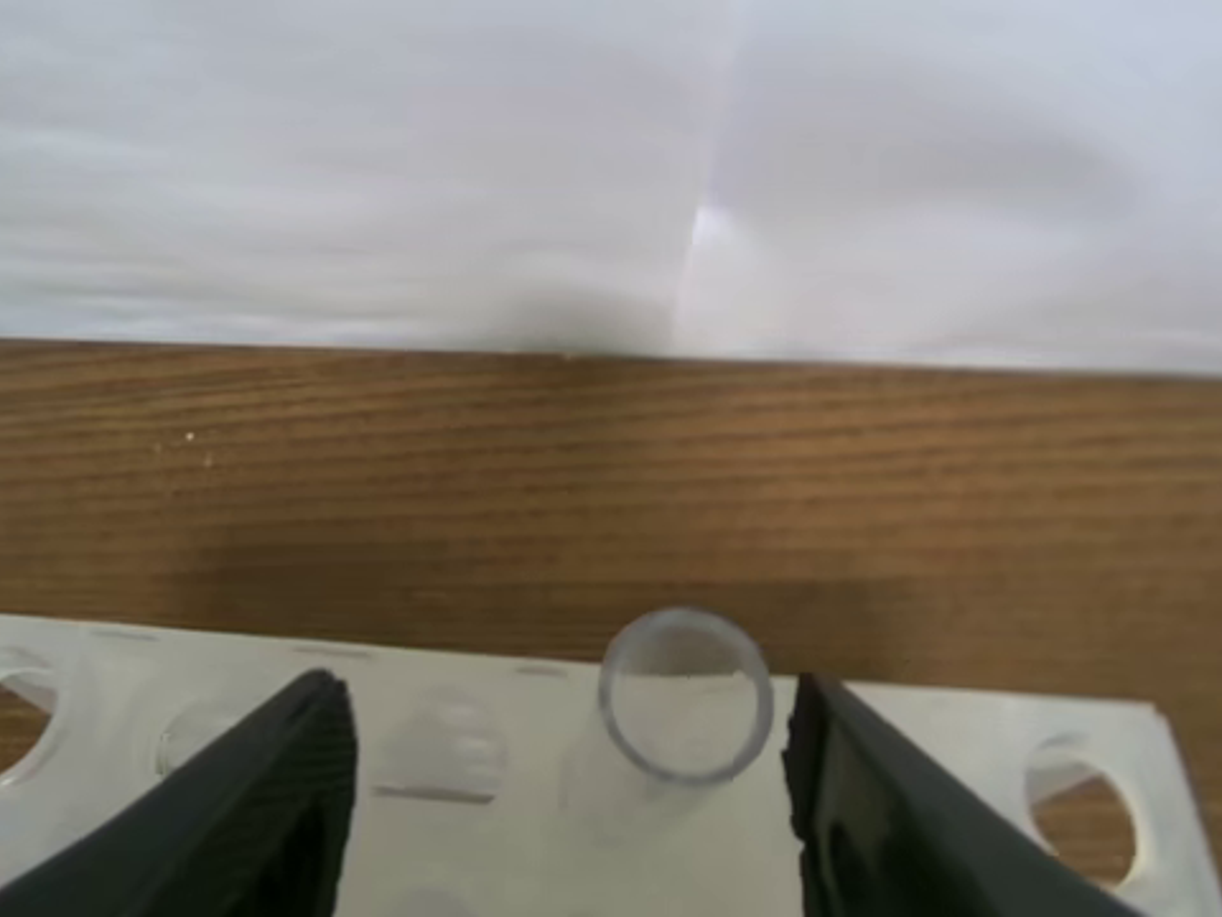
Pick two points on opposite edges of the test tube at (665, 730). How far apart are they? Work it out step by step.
Physical size ≈ 2.3 cm
Edges: (596, 703), (750, 765)
Apparent size = √((750 - 596)² + (765 - 703)²) = 166 px
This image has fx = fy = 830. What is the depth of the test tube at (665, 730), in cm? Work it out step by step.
Depth = focal length · physical size / apparent size = 830 · 2.3 / 166 = 11.5 cm
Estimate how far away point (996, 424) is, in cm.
26.5
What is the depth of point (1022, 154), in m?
0.211
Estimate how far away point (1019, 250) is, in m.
0.237
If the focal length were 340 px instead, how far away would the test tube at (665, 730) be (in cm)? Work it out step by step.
Depth = focal length · physical size / apparent size = 340 · 2.3 / 166 = 4.7 cm
